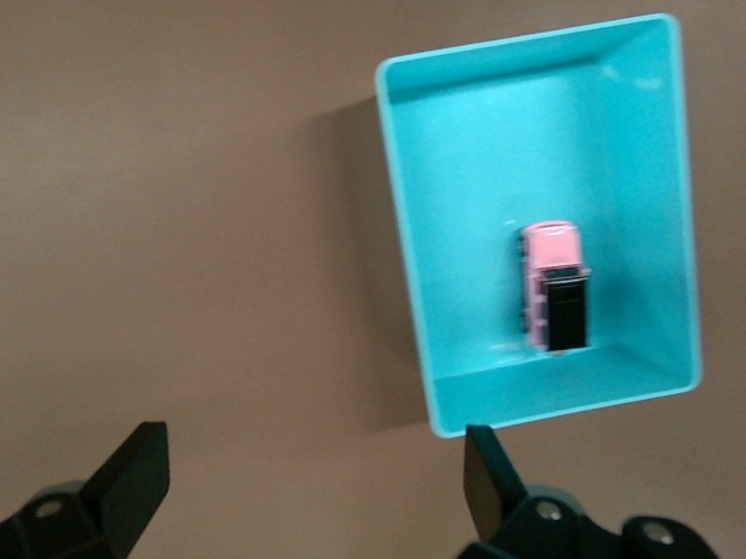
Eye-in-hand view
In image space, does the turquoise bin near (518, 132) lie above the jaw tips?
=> Yes.
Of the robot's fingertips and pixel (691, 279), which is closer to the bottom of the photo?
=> The robot's fingertips are nearer the bottom of the photo than pixel (691, 279).
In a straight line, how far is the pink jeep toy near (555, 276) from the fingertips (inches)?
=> About 14.8 in straight-line.
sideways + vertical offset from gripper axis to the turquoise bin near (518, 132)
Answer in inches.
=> It's 6.9 in to the right and 5.5 in up in the gripper's frame.
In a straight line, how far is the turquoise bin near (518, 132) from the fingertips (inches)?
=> About 16.4 in straight-line.
